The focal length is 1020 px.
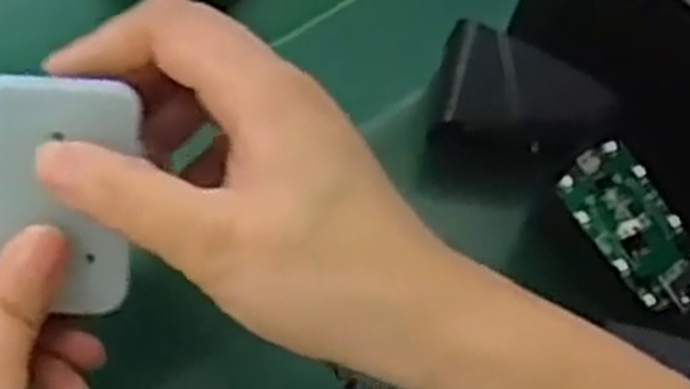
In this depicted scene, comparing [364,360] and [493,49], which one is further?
[493,49]

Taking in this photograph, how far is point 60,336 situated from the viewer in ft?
0.958

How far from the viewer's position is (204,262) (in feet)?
0.832

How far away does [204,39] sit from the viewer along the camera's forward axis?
26.5 centimetres

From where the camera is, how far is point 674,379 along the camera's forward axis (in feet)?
0.899

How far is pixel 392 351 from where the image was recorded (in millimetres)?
254

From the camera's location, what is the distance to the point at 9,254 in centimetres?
27.3

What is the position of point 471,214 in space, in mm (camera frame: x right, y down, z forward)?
(49, 8, 407)

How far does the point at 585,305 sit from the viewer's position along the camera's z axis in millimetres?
388

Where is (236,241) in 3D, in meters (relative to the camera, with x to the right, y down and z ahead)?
(-0.027, 0.011, 0.251)

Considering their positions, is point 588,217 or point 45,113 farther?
point 588,217

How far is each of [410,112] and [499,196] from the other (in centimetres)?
4.7

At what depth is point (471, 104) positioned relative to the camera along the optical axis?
38.3 cm

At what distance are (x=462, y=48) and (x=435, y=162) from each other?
0.047m

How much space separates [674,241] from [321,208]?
0.181 m

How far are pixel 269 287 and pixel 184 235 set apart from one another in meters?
0.025

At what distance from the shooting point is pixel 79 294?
0.287 metres

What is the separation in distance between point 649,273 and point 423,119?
0.100 meters

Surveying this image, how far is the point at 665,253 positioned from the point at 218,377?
16.5 cm

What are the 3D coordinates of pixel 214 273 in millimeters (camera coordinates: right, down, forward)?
(-33, 20, 254)

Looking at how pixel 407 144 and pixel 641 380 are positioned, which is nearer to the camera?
pixel 641 380
